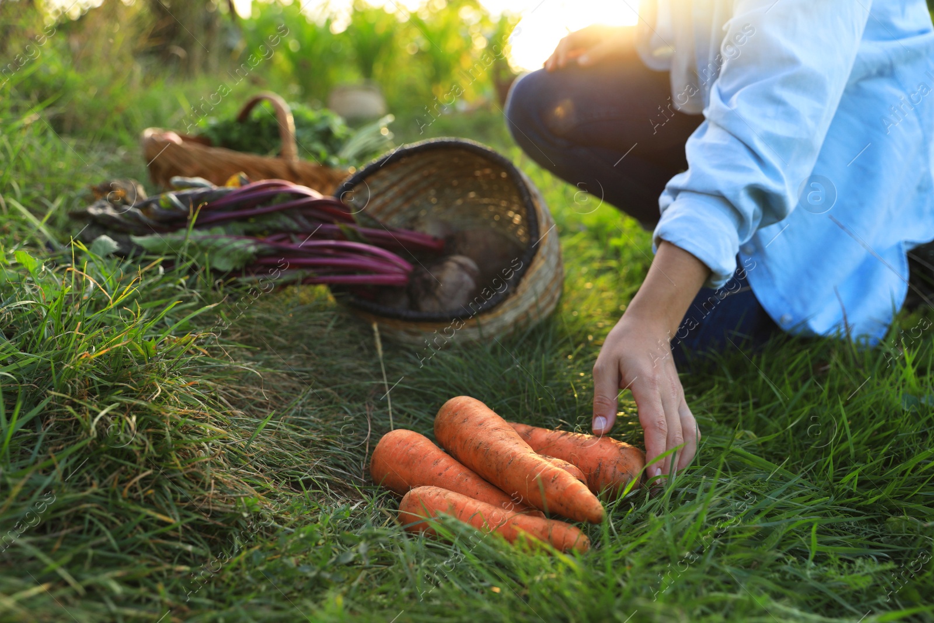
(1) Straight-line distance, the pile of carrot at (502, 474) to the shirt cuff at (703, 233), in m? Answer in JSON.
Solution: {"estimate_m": 0.289}
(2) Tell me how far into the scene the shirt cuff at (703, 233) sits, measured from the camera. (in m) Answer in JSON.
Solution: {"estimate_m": 0.653}
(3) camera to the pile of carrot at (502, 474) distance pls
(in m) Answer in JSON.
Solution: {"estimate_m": 0.696}
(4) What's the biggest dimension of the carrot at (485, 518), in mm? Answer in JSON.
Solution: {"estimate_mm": 171}
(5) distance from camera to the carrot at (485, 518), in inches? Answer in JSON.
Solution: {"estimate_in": 25.5}
